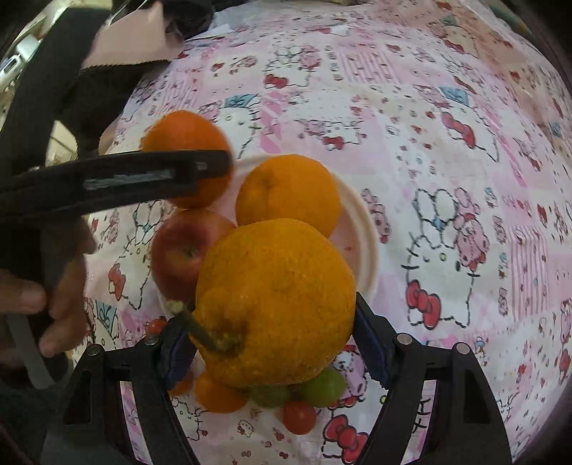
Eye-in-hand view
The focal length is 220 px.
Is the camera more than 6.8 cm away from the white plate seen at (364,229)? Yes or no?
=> Yes.
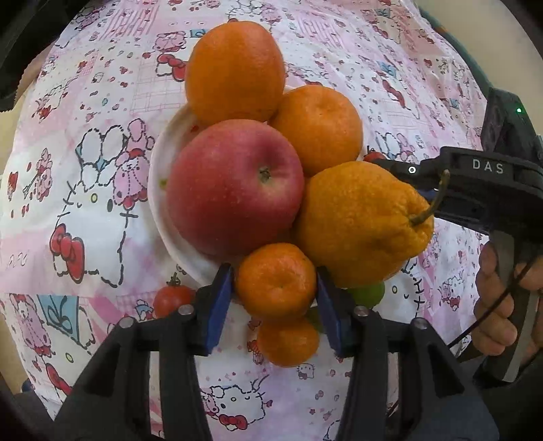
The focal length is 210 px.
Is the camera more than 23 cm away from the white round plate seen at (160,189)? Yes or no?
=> No.
